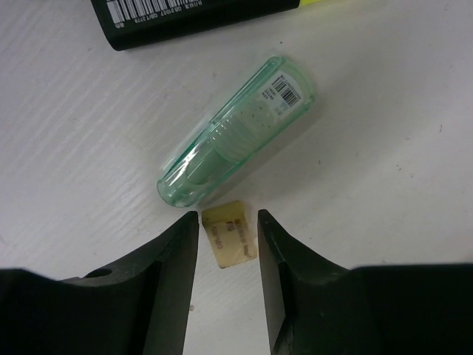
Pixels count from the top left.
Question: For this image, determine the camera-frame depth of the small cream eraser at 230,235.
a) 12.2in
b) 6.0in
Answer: b

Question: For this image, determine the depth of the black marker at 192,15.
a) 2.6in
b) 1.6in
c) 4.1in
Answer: c

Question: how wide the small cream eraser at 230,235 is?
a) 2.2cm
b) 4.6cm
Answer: a

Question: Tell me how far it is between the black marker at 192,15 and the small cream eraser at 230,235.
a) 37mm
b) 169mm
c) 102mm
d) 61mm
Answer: c

